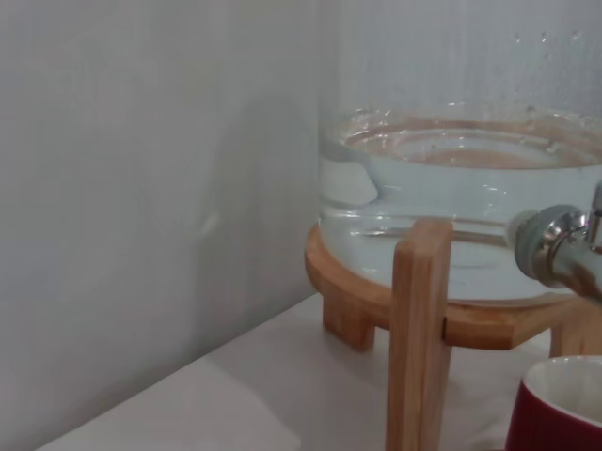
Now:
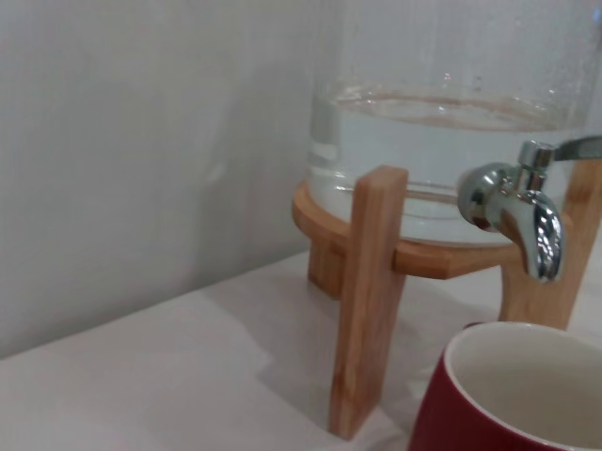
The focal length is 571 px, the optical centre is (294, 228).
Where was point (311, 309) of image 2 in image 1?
[334, 368]
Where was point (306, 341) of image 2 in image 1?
[334, 412]
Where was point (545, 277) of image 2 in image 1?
out of view
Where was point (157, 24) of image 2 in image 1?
[127, 66]
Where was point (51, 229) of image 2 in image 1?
[24, 319]
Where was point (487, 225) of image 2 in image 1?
[555, 281]
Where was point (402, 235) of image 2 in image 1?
[449, 298]
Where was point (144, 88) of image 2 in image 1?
[119, 141]
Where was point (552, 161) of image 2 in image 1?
out of view
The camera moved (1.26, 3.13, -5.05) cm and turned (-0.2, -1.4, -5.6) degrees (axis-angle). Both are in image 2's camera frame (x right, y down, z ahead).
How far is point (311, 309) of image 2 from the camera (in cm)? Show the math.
Match in image 1: (334, 368)
Lens distortion: small
Without the rotation = (334, 368) rotated by (0.2, 1.4, 5.6) degrees = (334, 370)
Shift in y = 370 - 309 = 61 px
Pixels from centre = 370 - 228 = 142 px
Depth = (focal length × move down - pixels from centre × move ahead) / shift = (571 × 3.13 - 142 × (-5.05)) / 61 = (1787.23 - (-717.1)) / 61 = 2504.33 / 61 = 41.1 cm
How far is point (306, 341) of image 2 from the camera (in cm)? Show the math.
Match in image 1: (334, 412)
Lens distortion: small
Without the rotation = (334, 412) rotated by (0.2, 1.4, 5.6) degrees = (330, 414)
Shift in y = 414 - 341 = 73 px
Pixels from centre = 414 - 228 = 186 px
Depth = (focal length × move down - pixels from centre × move ahead) / shift = (571 × 3.13 - 186 × (-5.05)) / 73 = (1787.23 - (-939.3)) / 73 = 2726.53 / 73 = 37.3 cm
